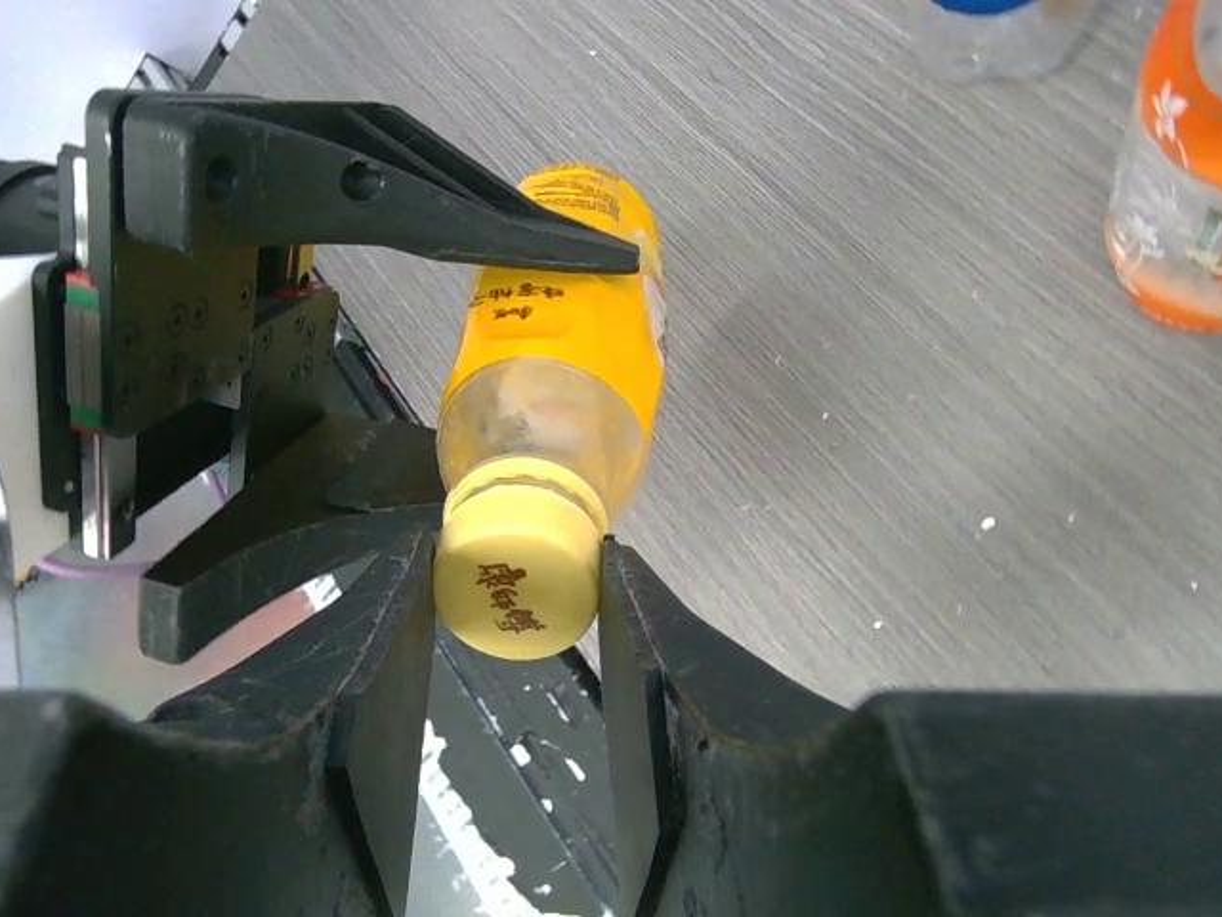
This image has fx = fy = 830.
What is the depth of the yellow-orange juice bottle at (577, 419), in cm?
18.2
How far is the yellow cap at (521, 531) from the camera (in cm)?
14.6
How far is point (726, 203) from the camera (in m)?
0.41
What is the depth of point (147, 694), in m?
0.62
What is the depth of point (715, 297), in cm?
40.6
